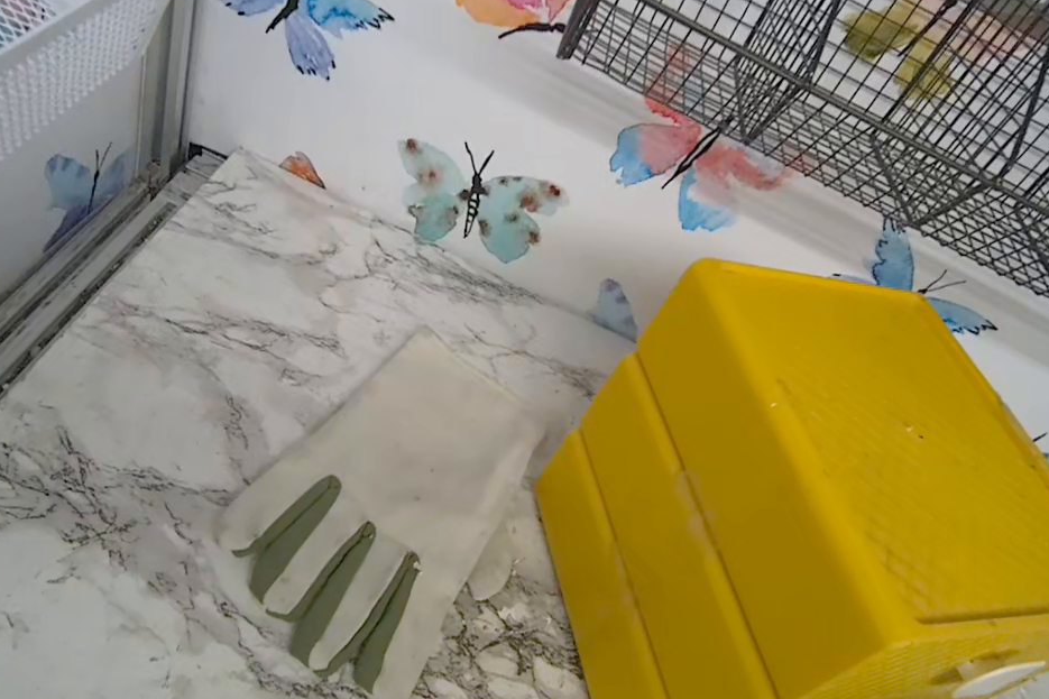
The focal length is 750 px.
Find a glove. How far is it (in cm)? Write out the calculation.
Position in the image: (359, 525)
Opposite edges: (298, 443), (469, 576)
Size in pixels = sqrt((469 - 298)^2 + (576 - 443)^2) = 217 px
Real size ≈ 13.8 cm
Depth = focal length * real size / size in pixels = 750 * 13.8 / 217 = 47.7 cm
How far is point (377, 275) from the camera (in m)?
0.65
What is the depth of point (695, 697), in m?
0.38
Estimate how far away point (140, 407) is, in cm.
48.8
